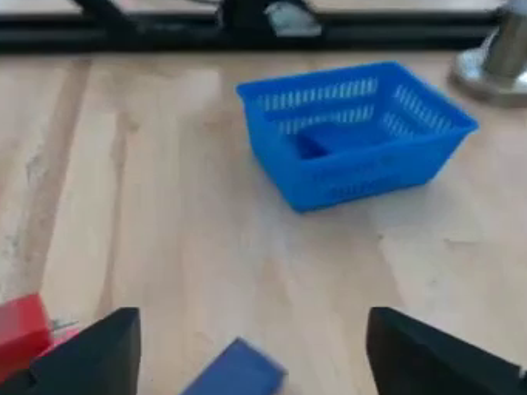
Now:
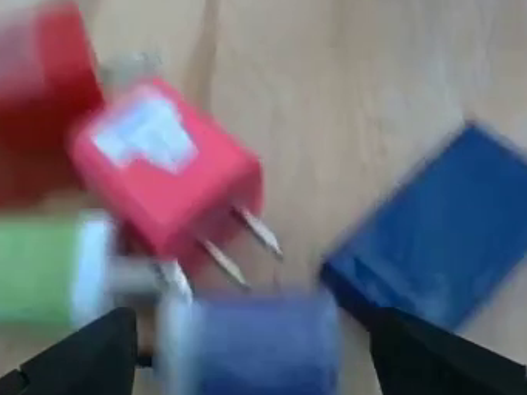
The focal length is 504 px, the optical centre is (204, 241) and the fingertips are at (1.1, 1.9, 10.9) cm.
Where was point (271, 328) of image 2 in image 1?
out of view
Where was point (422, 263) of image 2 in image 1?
out of view
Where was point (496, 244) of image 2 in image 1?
out of view
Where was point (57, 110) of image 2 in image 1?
[28, 350]
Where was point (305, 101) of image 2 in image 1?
[159, 326]
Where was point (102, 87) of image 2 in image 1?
[51, 333]
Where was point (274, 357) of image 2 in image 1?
out of view
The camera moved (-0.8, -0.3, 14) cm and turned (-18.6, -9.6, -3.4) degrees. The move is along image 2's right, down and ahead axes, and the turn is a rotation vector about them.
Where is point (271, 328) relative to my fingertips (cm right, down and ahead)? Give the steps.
Match in image 1: out of view, so can't triangulate
Estimated depth ≈ 10.0 cm
Right of the camera = (x − centre x) × depth / focal length = (271 − 204) × 10.0 / 504 = 1.3 cm
Down from the camera = (y − centre y) × depth / focal length = (328 − 241) × 10.0 / 504 = 1.7 cm
Offset = (right, down, depth) − fingertips = (1.3, 1.7, 10.0) − (1.1, 1.9, 10.9) = (0.2, -0.2, -0.9) cm
Between the fingers? yes
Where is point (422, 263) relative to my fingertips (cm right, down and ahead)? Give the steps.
Match in image 1: out of view, so can't triangulate
Estimated depth ≈ 11.8 cm
Right of the camera = (x − centre x) × depth / focal length = (422 − 204) × 11.8 / 504 = 5.1 cm
Down from the camera = (y − centre y) × depth / focal length = (263 − 241) × 11.8 / 504 = 0.5 cm
Offset = (right, down, depth) − fingertips = (5.1, 0.5, 11.8) − (1.1, 1.9, 10.9) = (4.0, -1.4, 0.9) cm
Between the fingers? maybe
